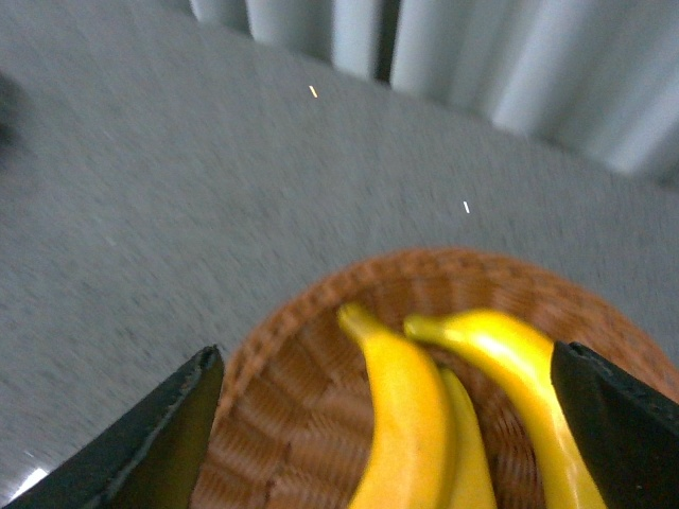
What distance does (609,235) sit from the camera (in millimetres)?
315

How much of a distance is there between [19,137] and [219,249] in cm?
23.3

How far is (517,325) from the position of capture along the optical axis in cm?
23.2

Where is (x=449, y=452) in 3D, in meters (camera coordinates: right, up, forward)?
(0.050, -0.088, 0.191)

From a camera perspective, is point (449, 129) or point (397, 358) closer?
point (397, 358)

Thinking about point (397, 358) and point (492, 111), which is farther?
point (492, 111)

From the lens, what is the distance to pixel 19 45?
1.475 feet

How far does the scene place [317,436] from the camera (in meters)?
0.237

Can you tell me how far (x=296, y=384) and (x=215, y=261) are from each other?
0.119m

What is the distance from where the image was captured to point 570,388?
0.094 m

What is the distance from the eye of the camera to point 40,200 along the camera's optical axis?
339mm

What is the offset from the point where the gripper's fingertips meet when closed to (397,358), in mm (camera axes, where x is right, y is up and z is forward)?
(21, -28, 115)

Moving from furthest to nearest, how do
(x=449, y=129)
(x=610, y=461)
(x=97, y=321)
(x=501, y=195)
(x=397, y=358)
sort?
(x=449, y=129) → (x=501, y=195) → (x=97, y=321) → (x=397, y=358) → (x=610, y=461)

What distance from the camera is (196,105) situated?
1.319 ft

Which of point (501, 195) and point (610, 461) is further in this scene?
point (501, 195)

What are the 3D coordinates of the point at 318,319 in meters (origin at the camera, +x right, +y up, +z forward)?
(-0.012, -0.033, 0.234)

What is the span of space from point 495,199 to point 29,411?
1.156 feet

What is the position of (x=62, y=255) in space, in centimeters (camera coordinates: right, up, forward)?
(-20.7, 0.3, 31.2)

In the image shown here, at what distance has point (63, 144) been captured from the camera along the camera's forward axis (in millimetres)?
372

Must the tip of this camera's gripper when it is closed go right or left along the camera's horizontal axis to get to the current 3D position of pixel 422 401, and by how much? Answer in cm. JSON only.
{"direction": "right", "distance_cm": 3.1}

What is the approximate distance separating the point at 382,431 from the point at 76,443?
0.182 metres

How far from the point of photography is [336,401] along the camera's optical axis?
246mm

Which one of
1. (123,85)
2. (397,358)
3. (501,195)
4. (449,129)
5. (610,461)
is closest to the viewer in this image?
(610,461)

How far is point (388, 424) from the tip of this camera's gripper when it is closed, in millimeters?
113

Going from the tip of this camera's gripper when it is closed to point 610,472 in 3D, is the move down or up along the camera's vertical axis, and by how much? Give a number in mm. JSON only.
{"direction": "down", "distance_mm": 19}

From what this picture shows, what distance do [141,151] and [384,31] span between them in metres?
0.255

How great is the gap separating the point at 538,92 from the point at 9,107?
1.629 ft
